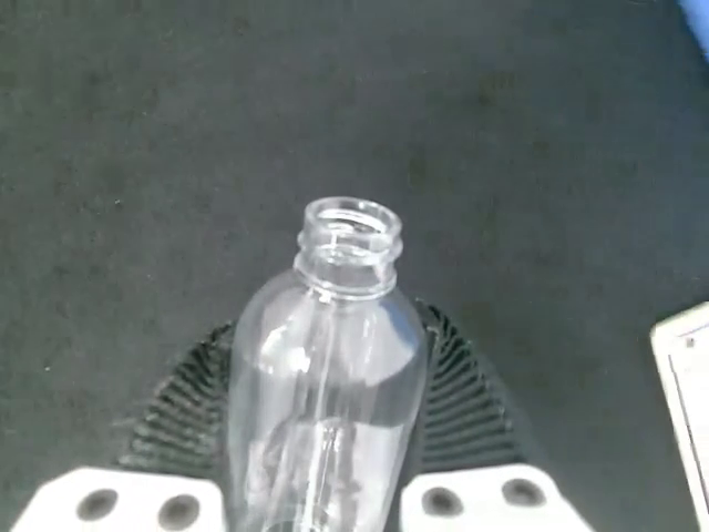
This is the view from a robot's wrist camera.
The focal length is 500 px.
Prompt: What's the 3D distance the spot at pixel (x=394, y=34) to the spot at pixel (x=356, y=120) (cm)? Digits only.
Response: 3.5

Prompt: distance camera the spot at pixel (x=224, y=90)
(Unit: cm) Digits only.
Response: 19.3

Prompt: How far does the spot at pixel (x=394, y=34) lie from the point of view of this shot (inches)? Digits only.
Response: 7.7

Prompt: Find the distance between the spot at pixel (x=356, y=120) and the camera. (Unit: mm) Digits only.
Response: 198

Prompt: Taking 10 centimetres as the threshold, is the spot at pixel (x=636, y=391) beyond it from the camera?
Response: yes

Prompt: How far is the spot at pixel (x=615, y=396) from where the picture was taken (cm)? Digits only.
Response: 22.3

